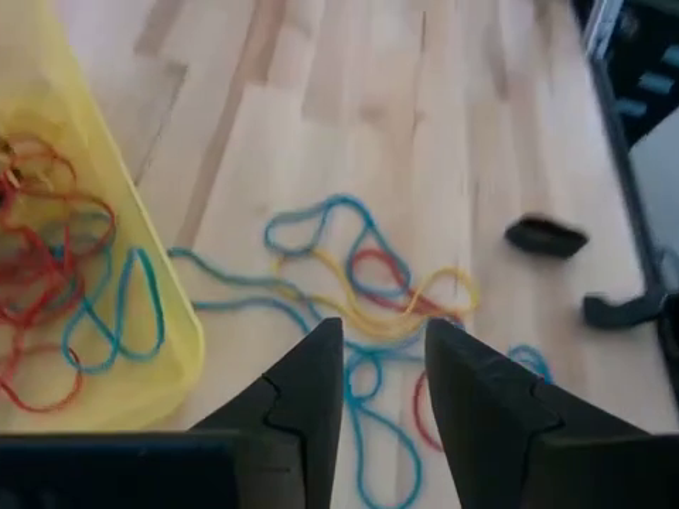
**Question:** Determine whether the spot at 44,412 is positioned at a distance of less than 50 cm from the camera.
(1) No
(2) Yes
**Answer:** 2

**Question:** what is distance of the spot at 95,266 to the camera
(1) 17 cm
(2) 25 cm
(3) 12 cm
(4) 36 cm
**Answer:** 2

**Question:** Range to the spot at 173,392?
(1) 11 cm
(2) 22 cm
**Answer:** 2

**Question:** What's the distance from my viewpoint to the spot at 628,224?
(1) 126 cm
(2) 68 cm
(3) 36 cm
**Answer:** 3

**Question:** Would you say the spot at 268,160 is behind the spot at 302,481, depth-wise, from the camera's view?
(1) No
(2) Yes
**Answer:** 2

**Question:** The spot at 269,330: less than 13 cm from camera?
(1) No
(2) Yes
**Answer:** 1

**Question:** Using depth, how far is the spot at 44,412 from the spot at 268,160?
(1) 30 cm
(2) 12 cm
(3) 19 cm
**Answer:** 3

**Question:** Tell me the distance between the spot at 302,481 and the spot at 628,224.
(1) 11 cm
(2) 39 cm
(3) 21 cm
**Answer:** 2

